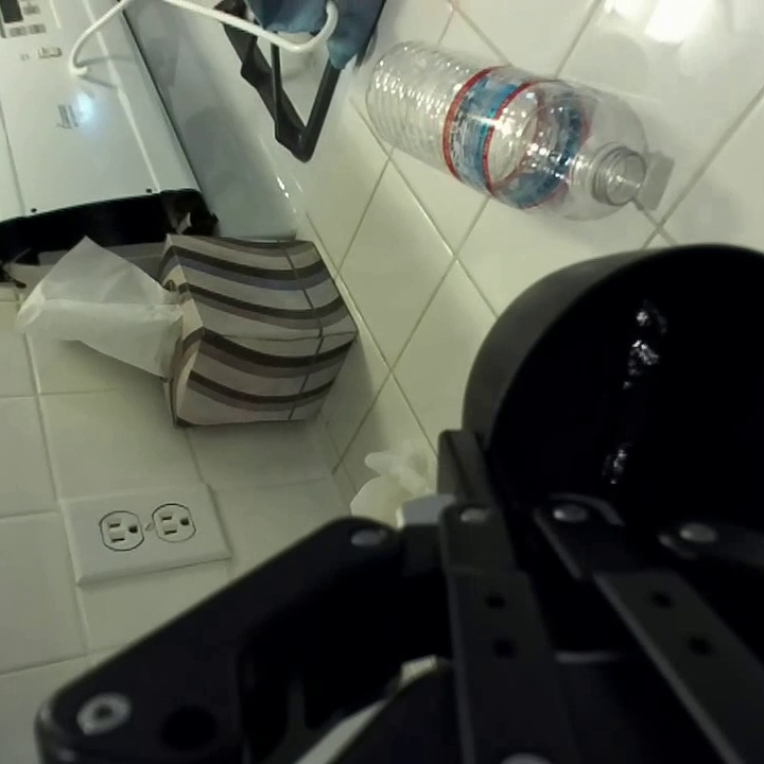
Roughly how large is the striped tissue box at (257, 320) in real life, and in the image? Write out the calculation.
Actual size ≈ 14.8 cm
Opposite edges: (254, 242), (263, 420)
Size in the image = sqrt((263 - 254)^2 + (420 - 242)^2) = 178 px
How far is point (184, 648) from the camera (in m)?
0.096
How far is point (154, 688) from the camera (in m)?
0.089
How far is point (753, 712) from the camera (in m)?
0.076
